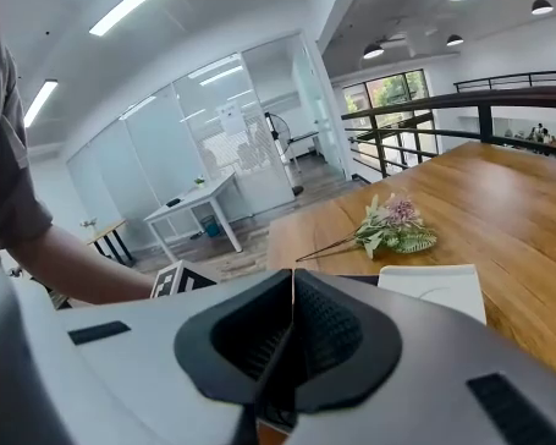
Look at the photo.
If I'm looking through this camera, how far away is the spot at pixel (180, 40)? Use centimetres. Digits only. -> 170.7
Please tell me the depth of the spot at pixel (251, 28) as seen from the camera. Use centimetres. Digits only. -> 164.3
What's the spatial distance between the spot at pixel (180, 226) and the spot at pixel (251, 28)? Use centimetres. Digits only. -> 327.4
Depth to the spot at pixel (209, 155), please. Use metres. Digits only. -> 2.516
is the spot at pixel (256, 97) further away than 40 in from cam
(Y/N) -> Y.
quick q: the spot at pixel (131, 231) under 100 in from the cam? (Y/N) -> N.
